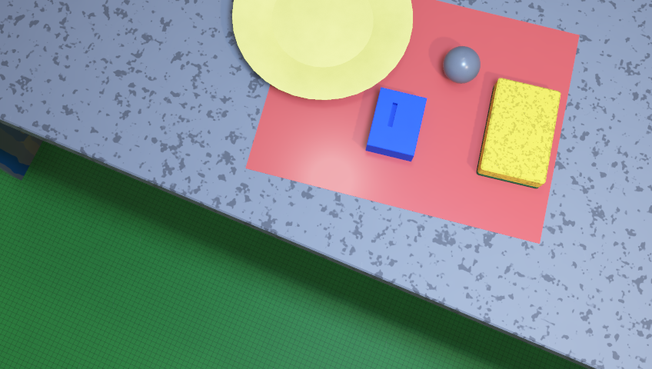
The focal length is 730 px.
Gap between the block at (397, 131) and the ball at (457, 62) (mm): 38 millimetres
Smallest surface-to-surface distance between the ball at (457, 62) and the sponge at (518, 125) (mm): 23 millimetres
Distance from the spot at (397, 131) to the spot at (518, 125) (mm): 136 millimetres
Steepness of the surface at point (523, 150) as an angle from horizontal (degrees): 0°
